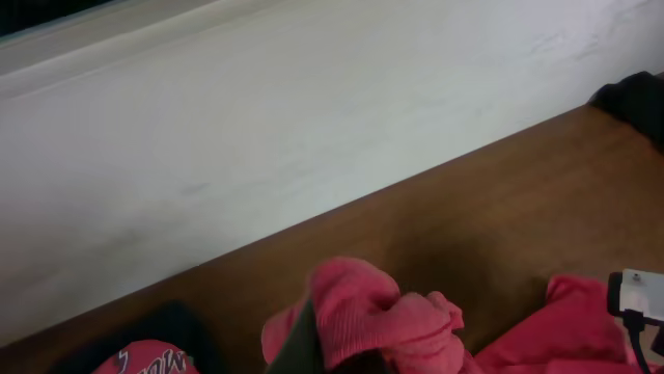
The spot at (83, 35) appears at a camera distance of 30.0 centimetres.
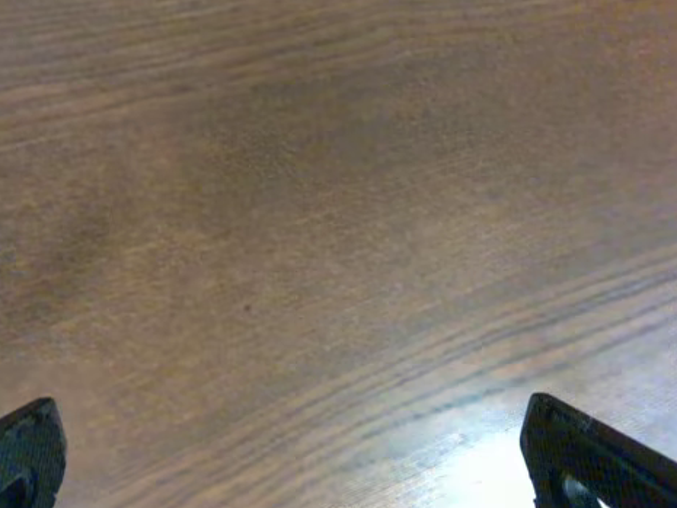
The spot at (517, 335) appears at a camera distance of 22.7 centimetres.
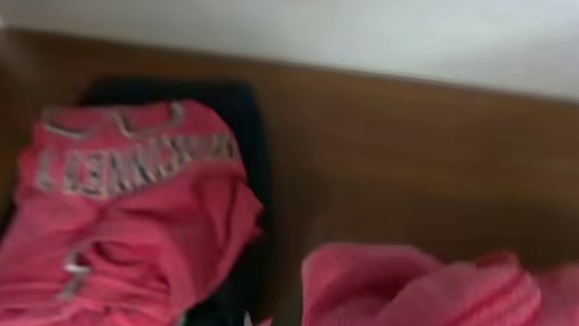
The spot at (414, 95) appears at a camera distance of 55.3 centimetres.
